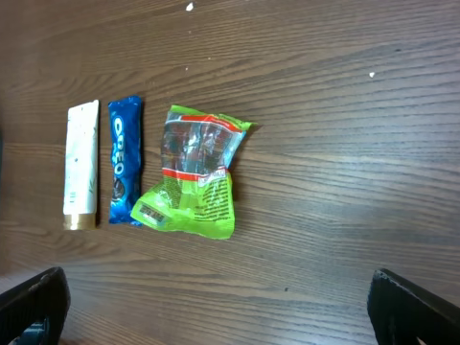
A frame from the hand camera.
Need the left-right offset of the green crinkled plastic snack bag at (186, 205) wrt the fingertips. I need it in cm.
left 3.9

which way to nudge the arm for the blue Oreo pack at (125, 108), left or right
left

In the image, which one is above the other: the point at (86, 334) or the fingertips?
the fingertips

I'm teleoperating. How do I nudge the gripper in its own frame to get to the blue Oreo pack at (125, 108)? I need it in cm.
left 14.0 / down 3.7 / forward 38.9

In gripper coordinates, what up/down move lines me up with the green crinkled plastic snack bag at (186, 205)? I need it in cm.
down 12.9

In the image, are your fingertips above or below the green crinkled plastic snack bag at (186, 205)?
below

